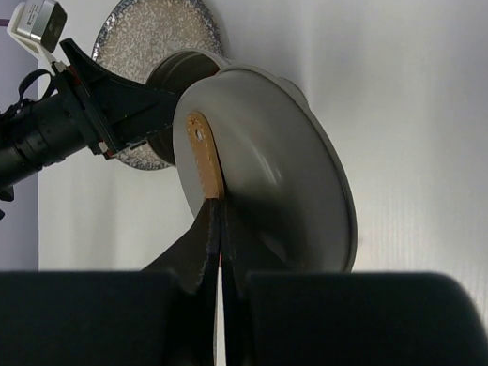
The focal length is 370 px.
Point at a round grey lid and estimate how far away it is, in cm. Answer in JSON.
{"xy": [288, 190], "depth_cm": 12.2}
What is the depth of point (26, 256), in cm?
79.0
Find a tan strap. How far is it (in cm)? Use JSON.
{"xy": [198, 129], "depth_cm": 14.1}
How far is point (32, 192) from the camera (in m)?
0.790
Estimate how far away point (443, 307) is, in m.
0.032
